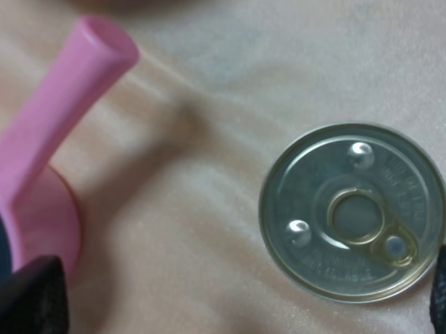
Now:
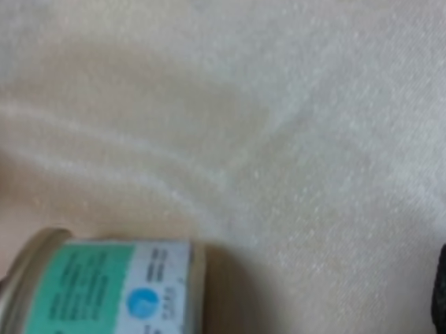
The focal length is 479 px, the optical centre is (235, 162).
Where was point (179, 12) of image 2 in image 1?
[335, 46]
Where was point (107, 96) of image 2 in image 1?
[282, 96]
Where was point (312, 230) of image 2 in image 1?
hidden
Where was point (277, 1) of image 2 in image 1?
[400, 43]
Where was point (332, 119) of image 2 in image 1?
[431, 121]
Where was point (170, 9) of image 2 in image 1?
[330, 45]
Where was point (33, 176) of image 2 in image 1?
[228, 144]
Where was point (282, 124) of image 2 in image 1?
[396, 122]
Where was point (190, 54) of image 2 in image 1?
[339, 73]
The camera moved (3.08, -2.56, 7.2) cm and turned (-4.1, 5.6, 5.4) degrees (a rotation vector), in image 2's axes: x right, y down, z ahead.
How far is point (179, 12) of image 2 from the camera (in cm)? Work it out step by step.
Same point in image 1: (335, 46)
Lens distortion: small
Corrected for the turn = (335, 46) rotated by (4.1, -5.6, -5.4) degrees = (276, 4)
Parallax in x = 276 - 179 = 97 px
Pixels from centre = 276 - 235 = 41 px
Depth = (focal length * move right - pixels from centre * move ahead) / parallax = (479 * 3.08 - 41 * 7.2) / 97 = (1475.32 - 295.2) / 97 = 1180.12 / 97 = 12.2 cm
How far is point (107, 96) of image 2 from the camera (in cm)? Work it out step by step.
Same point in image 1: (282, 96)
Lens distortion: small
Corrected for the turn = (282, 96) rotated by (4.1, -5.6, -5.4) degrees = (227, 59)
Parallax in x = 227 - 107 = 120 px
Pixels from centre = 227 - 235 = -8 px
Depth = (focal length * move right - pixels from centre * move ahead) / parallax = (479 * 3.08 - (-8) * 7.2) / 120 = (1475.32 - (-57.6)) / 120 = 1532.92 / 120 = 12.8 cm
